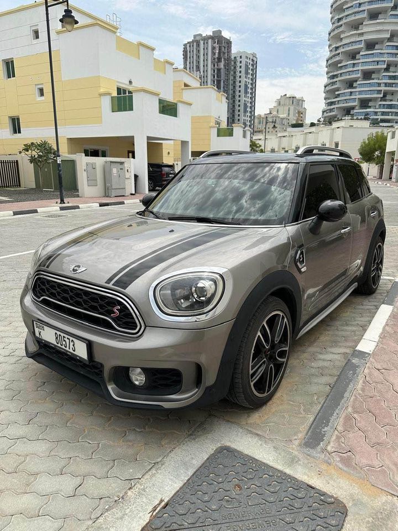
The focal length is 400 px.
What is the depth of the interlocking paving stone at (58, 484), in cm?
204.7
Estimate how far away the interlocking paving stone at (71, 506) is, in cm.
190.9
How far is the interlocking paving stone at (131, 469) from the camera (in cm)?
215.0
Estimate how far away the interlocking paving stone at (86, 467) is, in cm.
216.2
